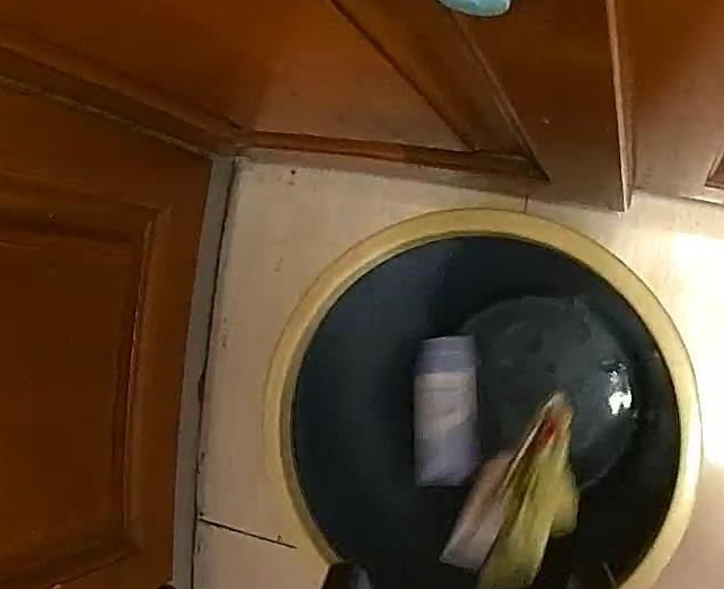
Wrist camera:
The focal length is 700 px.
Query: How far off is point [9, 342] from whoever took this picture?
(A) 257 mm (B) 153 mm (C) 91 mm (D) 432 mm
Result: (D) 432 mm
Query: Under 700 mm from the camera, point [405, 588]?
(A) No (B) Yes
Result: (B) Yes
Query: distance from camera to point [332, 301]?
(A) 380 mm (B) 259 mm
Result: (A) 380 mm
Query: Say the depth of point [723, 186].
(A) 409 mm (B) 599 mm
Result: (A) 409 mm
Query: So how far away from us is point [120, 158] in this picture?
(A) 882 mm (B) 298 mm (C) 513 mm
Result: (C) 513 mm
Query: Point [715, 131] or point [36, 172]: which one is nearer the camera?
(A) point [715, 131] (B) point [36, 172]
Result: (A) point [715, 131]
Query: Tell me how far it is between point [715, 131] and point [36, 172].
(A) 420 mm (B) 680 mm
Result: (A) 420 mm
